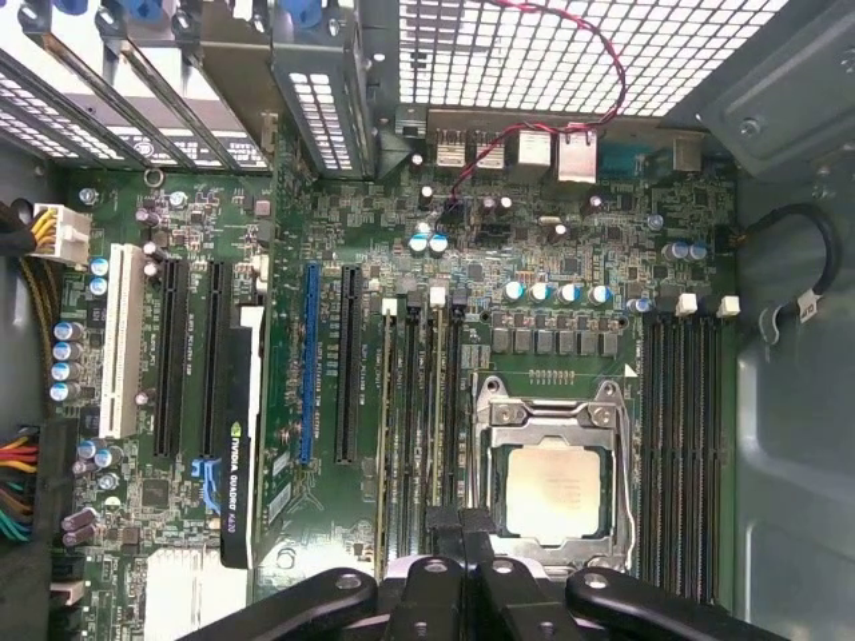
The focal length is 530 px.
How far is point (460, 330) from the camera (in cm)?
24.9
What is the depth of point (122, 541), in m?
0.240
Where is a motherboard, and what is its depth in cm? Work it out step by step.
Position in the image: (364, 354)
Edges: (64, 390), (727, 390)
Size in pixels = 727 − 64 = 663 px
Physical size ≈ 30.9 cm
Distance from the camera = focal length × physical size ÷ size in pixels = 530 × 30.9 ÷ 663 = 24.7 cm
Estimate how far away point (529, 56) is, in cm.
18.0
